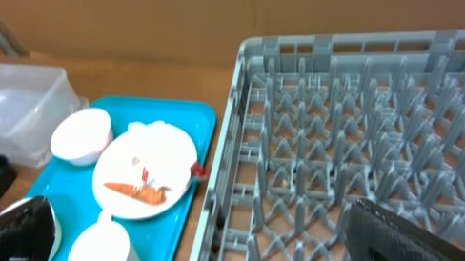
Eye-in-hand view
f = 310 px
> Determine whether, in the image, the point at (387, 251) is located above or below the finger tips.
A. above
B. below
B.
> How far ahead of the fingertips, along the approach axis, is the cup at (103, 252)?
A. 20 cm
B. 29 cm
A.
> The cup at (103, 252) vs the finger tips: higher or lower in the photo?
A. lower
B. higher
A.
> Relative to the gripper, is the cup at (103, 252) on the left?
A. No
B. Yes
B.
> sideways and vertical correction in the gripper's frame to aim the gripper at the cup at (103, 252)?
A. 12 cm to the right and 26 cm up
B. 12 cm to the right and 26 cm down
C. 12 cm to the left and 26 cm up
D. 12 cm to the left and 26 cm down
D.
